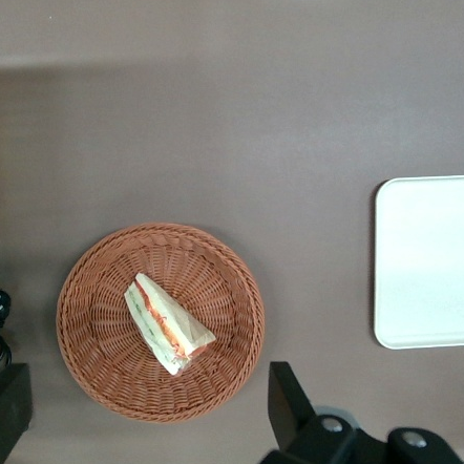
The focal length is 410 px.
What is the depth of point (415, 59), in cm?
59.3
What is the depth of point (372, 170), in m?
0.61
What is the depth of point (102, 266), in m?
0.59
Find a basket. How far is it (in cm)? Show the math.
Pixel: (100, 367)
Endpoints: (56, 323), (264, 323)
Size in the image = 264 - 56 = 208 px
Actual size ~ 29.3 cm
Distance from the camera = focal length * actual size / size in the image = 410 * 29.3 / 208 = 57.8 cm
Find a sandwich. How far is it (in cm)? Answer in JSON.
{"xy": [166, 325], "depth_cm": 52.9}
